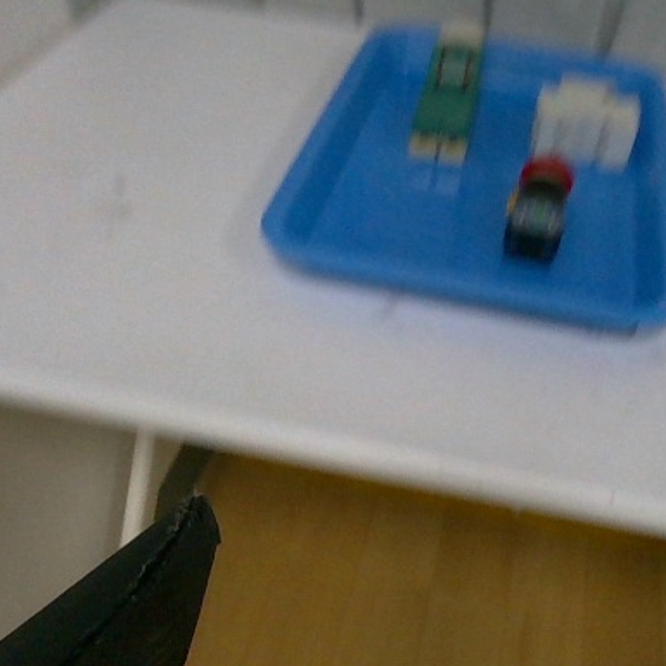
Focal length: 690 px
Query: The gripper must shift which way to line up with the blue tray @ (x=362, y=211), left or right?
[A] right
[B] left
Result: [B] left
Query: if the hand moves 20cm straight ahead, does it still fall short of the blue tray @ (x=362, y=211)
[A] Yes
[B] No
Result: [A] Yes
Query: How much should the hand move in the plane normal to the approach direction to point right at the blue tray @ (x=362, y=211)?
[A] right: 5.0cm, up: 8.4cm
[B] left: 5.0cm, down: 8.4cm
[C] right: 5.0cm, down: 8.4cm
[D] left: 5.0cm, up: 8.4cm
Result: [B] left: 5.0cm, down: 8.4cm
